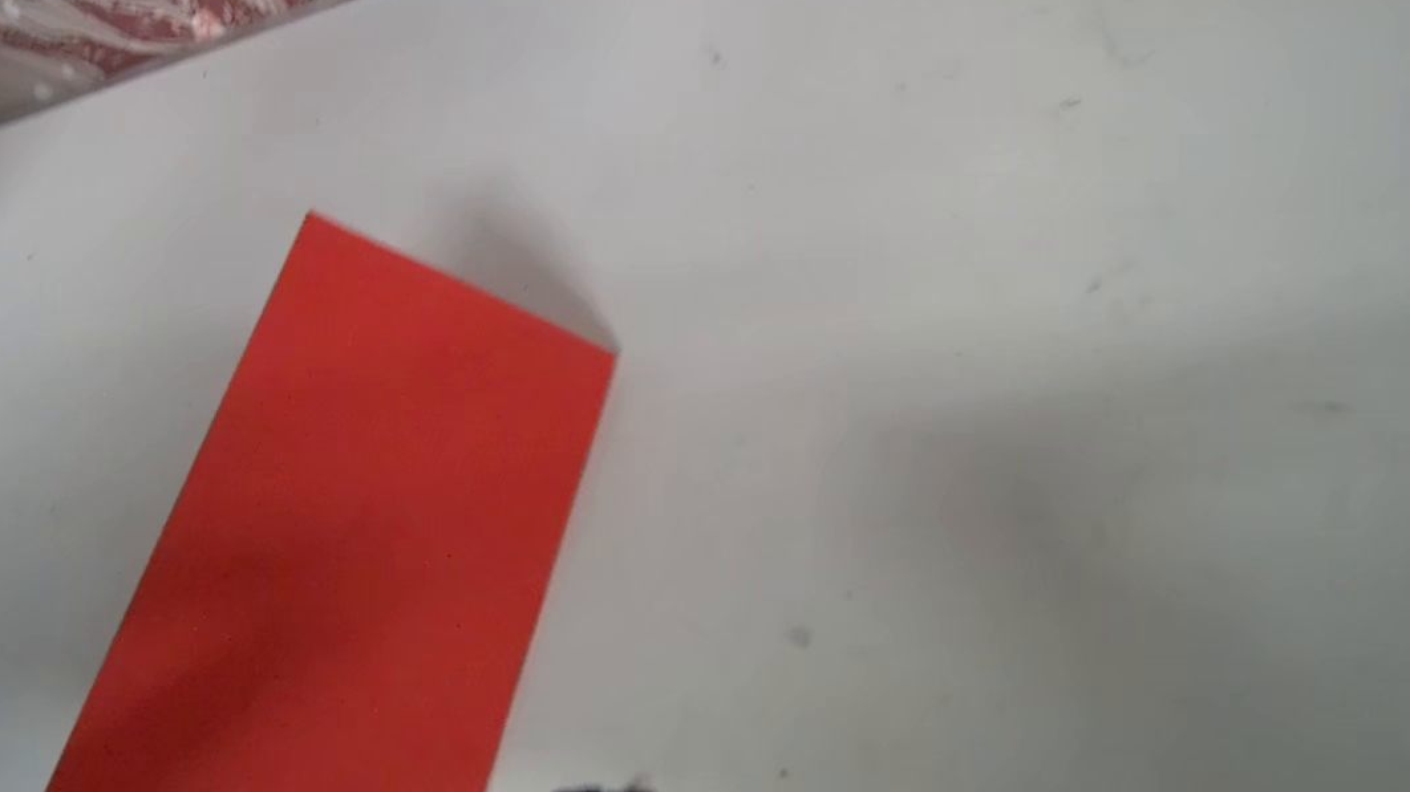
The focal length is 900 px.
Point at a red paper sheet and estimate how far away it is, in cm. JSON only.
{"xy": [251, 719], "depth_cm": 16.1}
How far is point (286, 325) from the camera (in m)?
0.17
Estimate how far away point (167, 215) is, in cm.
33.0
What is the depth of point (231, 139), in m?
0.33
